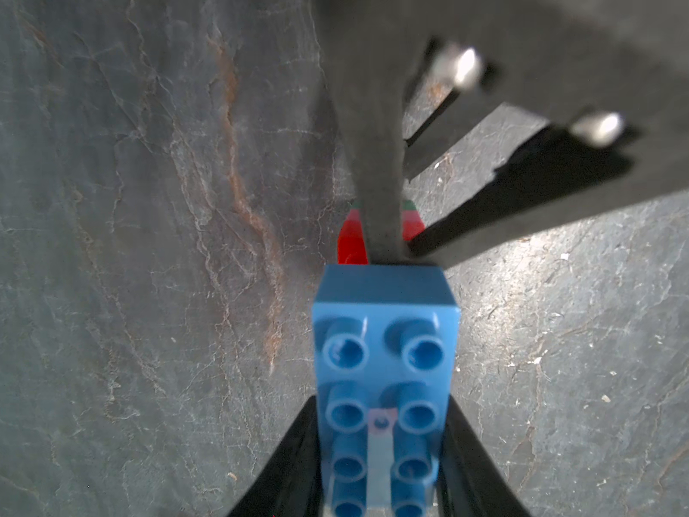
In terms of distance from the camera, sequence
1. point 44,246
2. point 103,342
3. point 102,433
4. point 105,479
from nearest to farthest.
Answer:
point 44,246
point 103,342
point 102,433
point 105,479

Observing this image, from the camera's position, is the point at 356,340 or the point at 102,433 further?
the point at 102,433

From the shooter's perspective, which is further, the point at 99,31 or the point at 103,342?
the point at 103,342

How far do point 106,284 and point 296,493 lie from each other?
0.619 ft

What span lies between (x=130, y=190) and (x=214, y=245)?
50mm

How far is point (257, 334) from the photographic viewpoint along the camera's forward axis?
191 millimetres

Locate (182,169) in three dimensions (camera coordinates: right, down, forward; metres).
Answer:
(-0.083, -0.044, 0.160)

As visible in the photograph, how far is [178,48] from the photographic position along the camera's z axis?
0.140 m

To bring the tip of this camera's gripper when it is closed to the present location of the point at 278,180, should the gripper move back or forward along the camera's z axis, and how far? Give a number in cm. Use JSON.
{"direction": "forward", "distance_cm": 5.9}

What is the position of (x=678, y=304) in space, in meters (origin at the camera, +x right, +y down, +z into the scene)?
(0.187, 0.024, 0.142)

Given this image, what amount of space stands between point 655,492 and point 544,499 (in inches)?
3.06

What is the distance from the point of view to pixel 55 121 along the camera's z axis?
0.531ft

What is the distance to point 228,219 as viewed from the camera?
166 millimetres

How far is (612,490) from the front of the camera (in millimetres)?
195

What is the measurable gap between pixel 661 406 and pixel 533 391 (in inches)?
3.24

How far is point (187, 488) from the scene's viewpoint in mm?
256

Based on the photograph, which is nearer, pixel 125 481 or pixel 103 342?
pixel 103 342

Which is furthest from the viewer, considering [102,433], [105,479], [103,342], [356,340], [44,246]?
[105,479]

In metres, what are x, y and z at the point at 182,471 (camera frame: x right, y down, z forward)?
(-0.127, 0.159, 0.249)

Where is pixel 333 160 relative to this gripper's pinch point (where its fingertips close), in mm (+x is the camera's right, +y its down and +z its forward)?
(-15, -95, 51)

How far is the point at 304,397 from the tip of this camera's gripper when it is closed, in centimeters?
12.1

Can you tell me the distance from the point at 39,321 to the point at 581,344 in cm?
34.3

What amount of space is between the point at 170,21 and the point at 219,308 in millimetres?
138

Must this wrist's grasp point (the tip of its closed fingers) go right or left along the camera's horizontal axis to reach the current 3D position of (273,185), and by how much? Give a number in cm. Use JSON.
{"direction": "left", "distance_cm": 4.7}

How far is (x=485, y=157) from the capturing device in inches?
5.27

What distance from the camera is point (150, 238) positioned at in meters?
0.178

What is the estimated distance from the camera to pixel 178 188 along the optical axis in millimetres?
164
